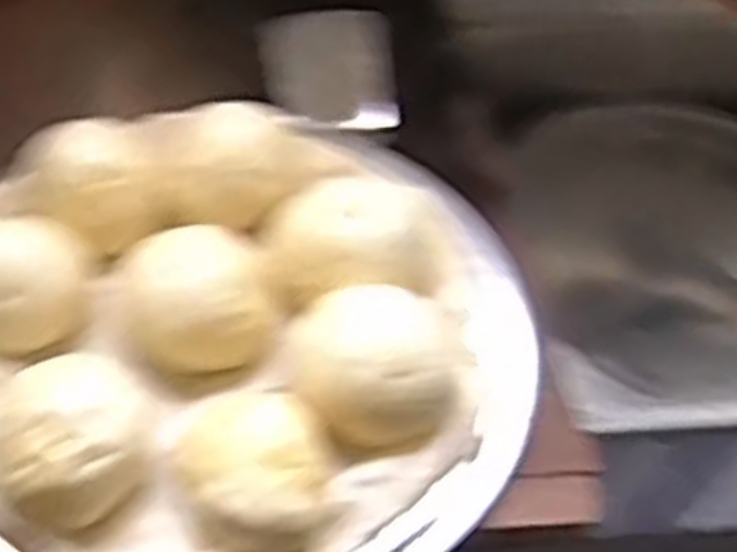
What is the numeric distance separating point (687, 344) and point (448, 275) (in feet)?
1.024

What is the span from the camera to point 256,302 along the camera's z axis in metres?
0.622

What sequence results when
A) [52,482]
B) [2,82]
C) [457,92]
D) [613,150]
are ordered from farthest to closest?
[613,150] > [457,92] > [2,82] > [52,482]

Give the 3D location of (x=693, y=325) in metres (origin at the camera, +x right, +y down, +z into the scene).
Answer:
(0.256, 0.040, 0.928)

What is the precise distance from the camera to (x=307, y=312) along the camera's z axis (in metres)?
0.649

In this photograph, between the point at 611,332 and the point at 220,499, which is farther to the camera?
the point at 611,332

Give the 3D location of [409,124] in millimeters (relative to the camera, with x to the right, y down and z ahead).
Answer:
(28, -104, 797)

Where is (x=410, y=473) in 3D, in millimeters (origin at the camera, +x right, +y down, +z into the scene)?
(22, 101, 586)

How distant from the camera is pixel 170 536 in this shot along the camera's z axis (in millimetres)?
559

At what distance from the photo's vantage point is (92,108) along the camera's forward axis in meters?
0.778

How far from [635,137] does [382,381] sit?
52.2 cm

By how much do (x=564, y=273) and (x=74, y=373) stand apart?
43.8 cm

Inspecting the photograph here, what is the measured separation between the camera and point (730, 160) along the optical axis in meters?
1.007

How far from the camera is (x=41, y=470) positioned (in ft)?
1.749

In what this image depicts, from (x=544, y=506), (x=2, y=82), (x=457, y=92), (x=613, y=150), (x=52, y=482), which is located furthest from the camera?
(x=613, y=150)

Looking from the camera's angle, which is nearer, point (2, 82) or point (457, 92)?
point (2, 82)

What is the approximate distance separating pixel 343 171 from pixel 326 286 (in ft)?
0.350

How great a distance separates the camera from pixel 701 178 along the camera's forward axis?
101.7 cm

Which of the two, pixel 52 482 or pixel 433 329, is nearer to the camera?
pixel 52 482

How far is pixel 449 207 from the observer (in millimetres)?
718

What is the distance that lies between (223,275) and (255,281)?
1.8 cm

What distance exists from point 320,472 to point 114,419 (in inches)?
4.27

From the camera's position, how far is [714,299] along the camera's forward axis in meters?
0.940
